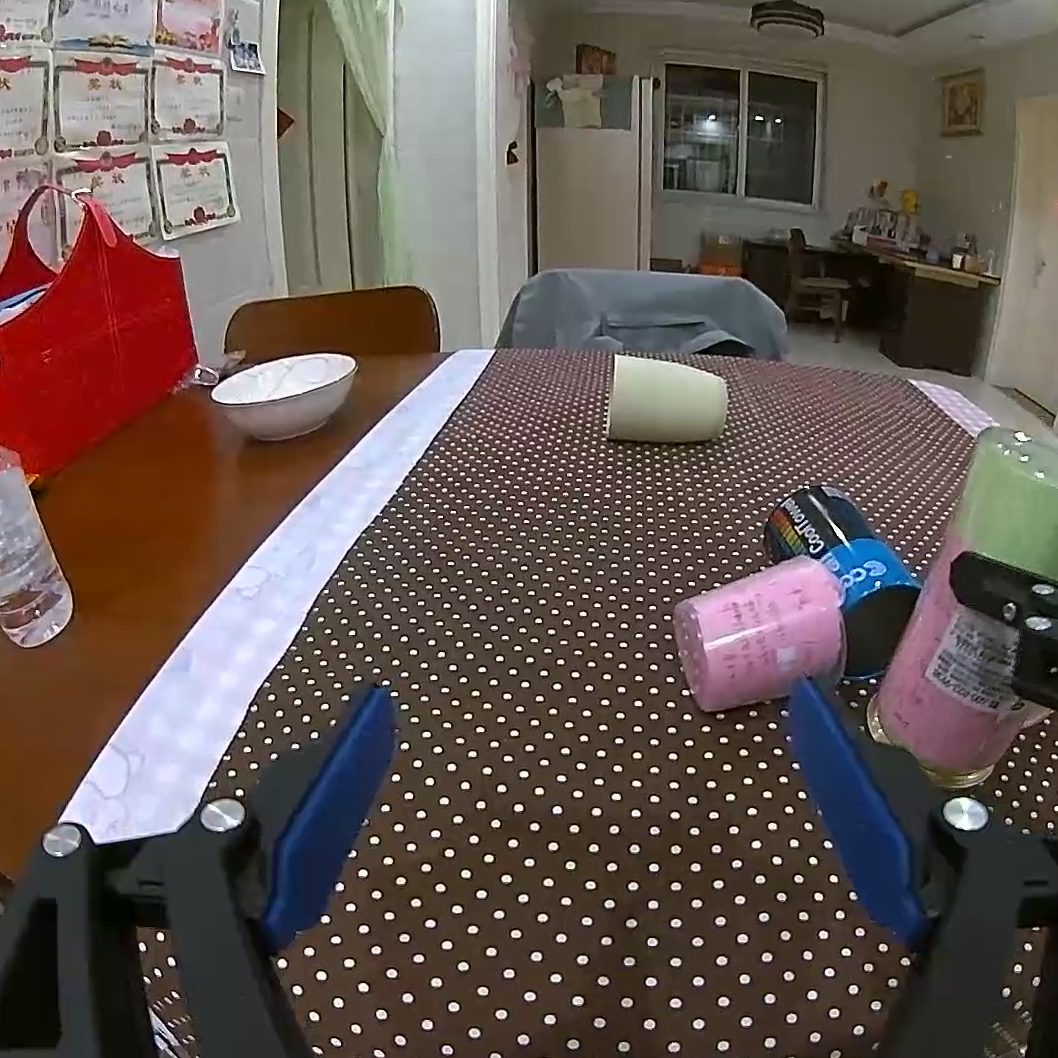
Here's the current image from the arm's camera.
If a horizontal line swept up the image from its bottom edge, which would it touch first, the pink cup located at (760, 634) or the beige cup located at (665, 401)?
The pink cup
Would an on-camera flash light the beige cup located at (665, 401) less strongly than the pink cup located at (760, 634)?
Yes
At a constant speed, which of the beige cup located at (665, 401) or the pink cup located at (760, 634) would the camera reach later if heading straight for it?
The beige cup
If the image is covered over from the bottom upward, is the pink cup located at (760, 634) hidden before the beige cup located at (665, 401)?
Yes
